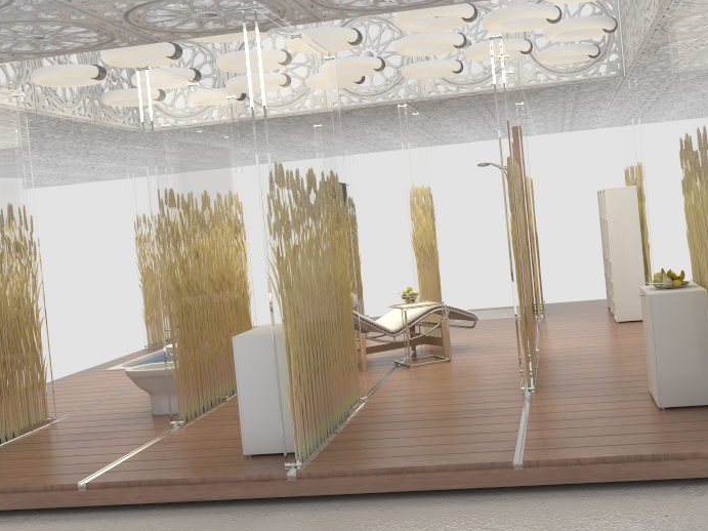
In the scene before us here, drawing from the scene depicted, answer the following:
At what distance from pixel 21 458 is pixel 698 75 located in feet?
16.2

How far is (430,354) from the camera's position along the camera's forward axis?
8926mm

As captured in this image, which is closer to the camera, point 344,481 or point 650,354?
point 344,481

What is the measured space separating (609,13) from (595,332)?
4.00 m

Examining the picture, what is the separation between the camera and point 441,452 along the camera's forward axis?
5.17 m

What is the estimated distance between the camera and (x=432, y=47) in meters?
9.21

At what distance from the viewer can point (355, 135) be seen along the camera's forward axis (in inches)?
586

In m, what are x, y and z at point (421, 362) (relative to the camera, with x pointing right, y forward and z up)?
(0.63, 8.48, -0.90)

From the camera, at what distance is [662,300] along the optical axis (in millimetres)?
5545

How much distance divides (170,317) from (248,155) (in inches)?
412

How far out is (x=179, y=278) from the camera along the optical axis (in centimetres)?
681

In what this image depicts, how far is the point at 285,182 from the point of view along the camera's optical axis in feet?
17.3

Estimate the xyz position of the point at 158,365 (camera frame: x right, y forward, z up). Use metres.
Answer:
(-1.58, 7.52, -0.81)

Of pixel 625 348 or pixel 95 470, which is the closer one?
pixel 95 470

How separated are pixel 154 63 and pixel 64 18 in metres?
2.83

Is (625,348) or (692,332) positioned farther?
(625,348)

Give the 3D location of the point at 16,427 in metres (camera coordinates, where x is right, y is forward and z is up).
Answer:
(-2.46, 6.88, -1.18)

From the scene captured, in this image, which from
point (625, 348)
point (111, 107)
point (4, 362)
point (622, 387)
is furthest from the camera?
point (111, 107)

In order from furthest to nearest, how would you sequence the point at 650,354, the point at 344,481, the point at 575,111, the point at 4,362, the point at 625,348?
1. the point at 575,111
2. the point at 625,348
3. the point at 4,362
4. the point at 650,354
5. the point at 344,481

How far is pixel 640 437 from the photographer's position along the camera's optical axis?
16.5 ft

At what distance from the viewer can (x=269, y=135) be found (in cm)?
506

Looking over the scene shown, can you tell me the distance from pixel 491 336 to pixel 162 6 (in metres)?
5.38

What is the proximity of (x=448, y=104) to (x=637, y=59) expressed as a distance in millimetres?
3060
